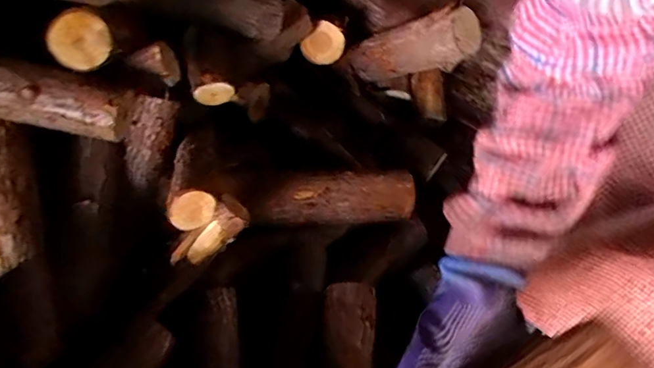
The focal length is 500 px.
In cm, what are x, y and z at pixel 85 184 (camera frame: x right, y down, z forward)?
(-40.1, -0.1, 85.0)

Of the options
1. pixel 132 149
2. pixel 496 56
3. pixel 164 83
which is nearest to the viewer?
pixel 164 83

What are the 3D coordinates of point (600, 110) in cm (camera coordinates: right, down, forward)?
(20.8, -5.6, 36.8)

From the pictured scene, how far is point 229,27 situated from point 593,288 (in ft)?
2.602

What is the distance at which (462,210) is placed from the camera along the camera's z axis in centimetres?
42.0

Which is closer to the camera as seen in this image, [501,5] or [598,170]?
[598,170]

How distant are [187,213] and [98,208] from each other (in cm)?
23.0

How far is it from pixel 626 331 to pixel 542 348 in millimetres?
358

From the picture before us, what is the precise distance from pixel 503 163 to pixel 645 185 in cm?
18.4

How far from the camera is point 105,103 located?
2.349 ft

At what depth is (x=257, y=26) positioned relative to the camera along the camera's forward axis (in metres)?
0.962

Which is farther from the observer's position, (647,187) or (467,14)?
(467,14)

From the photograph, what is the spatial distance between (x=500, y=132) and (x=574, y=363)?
0.176 m

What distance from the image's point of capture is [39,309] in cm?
72.4

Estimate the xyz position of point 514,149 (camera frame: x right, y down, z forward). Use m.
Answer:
(0.149, -0.027, 0.389)

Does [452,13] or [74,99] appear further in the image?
[452,13]

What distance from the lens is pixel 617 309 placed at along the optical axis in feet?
2.005

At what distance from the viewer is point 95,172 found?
0.858 meters

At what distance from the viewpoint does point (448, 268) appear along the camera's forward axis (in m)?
0.419

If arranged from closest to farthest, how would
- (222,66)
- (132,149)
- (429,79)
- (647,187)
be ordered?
(647,187), (132,149), (222,66), (429,79)

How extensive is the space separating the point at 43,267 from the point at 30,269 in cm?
2.1

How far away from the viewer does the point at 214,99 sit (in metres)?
0.980

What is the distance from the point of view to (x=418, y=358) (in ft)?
1.252
